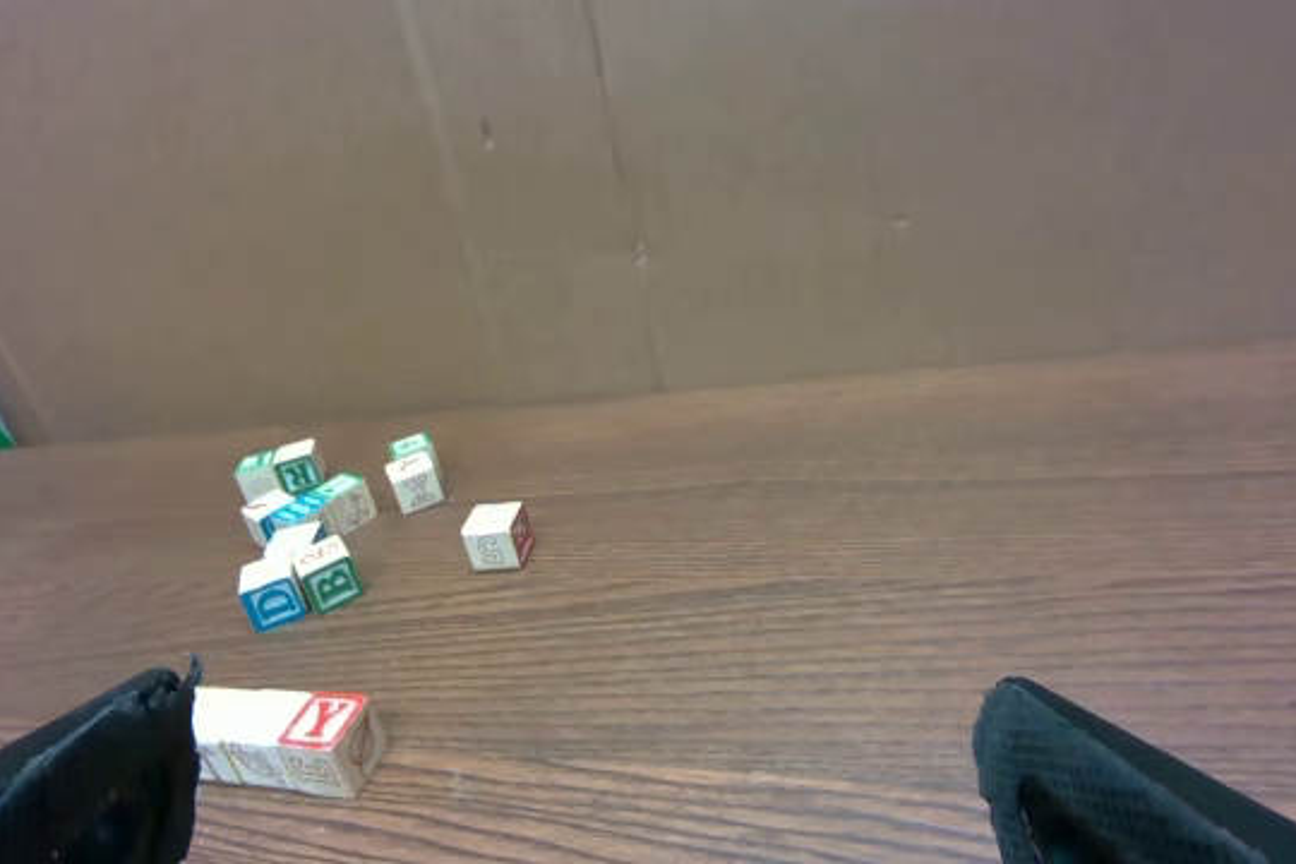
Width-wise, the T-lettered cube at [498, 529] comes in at 4.0 centimeters.
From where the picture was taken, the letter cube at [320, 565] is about 45.8 centimeters away.
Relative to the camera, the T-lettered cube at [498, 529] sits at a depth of 45.4 centimeters.
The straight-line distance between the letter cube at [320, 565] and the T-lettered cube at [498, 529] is 10.8 centimeters.
